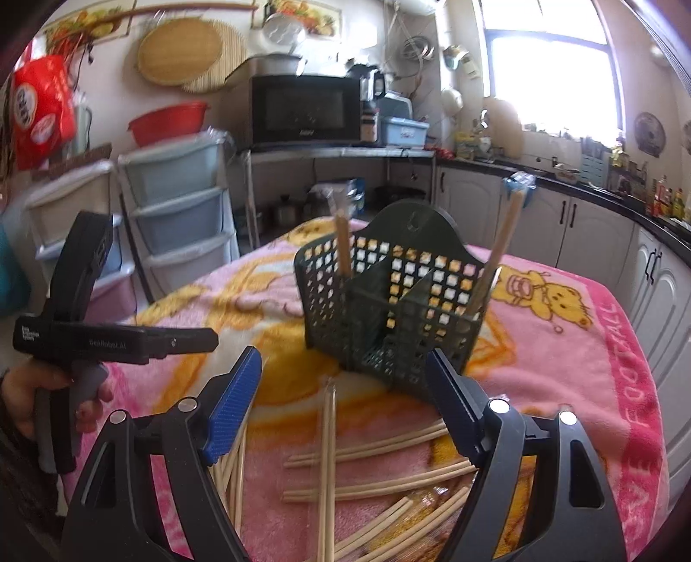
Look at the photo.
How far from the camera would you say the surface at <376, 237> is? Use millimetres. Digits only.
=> 272
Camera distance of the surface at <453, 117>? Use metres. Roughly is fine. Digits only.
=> 1.60
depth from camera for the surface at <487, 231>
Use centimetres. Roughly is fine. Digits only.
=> 137
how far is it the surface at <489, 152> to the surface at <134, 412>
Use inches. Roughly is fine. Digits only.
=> 80
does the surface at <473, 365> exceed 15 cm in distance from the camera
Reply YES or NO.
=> YES
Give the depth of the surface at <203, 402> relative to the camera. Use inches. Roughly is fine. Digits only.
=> 3
